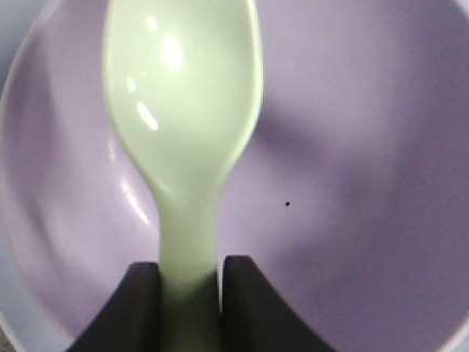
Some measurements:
As viewed from the wrist camera, by how much is the spoon @ <184, 76> above or below the gripper's line, in centimeters? Answer: Up 5.0cm.
What lateral correction lines the TCP up with the spoon @ <184, 76>, in centimeters? Answer: Left 0.1cm.
